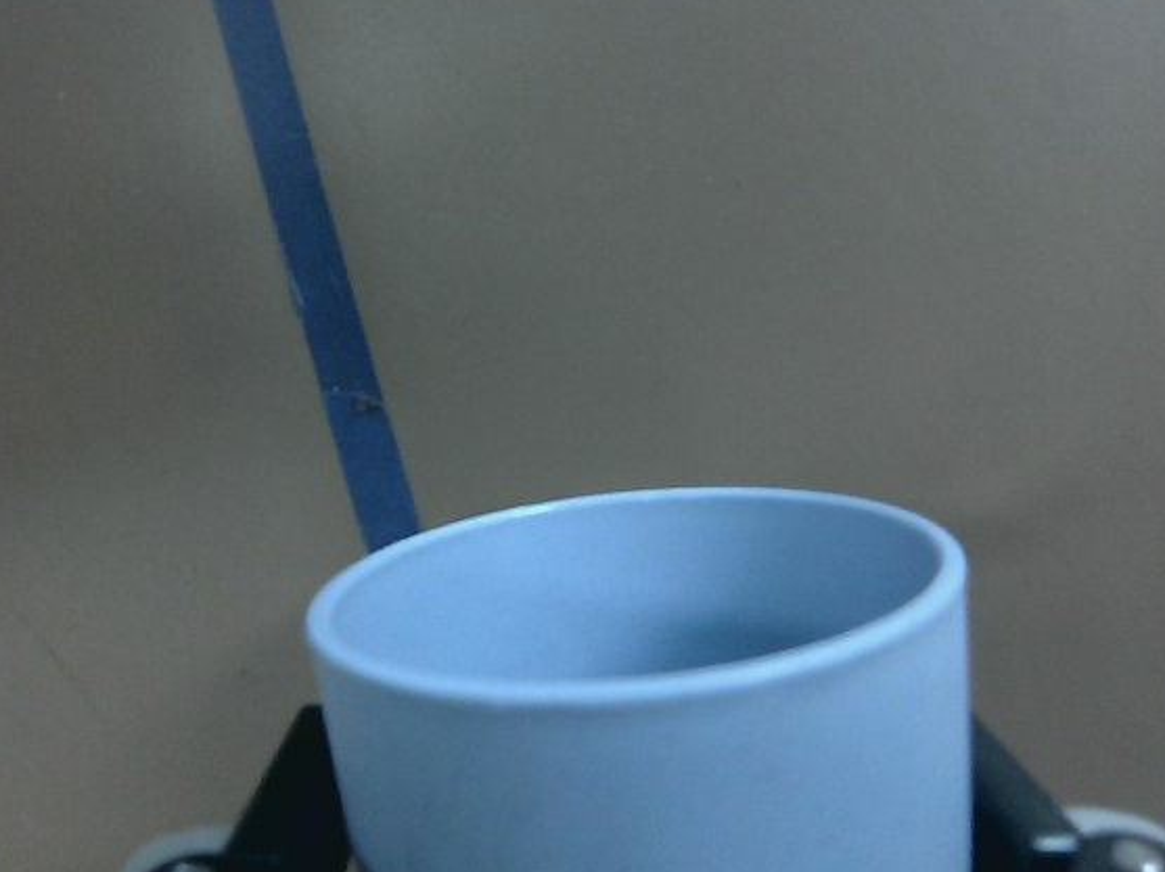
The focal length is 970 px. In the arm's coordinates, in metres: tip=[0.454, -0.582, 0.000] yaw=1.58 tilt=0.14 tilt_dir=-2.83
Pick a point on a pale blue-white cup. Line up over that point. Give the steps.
Pale blue-white cup: at (653, 712)
Spot straight below the gripper: (625, 726)
Offset right in the image ≈ 0.001 m
Offset up in the image ≈ 0.024 m
Image right, in the arm's axes = (cos(yaw), sin(yaw)) = (cos(1.58), sin(1.58)) = (-0.009, 1.000)
Image up, in the arm's axes = (-sin(yaw), cos(yaw)) = (-1.000, -0.009)
Move = offset right * image right + offset up * image up = 0.001 * (-0.009, 1.000) + 0.024 * (-1.000, -0.009) = (-0.024, 0.001) m
Target = tip + move = (0.454, -0.582) + (-0.024, 0.001) = (0.430, -0.581) m
Length of the move = sqrt((-0.024)^2 + 0.001^2) = 0.024 m
Lined up before the move (within 0.02 m)? 0.024 >= 0.02, so no
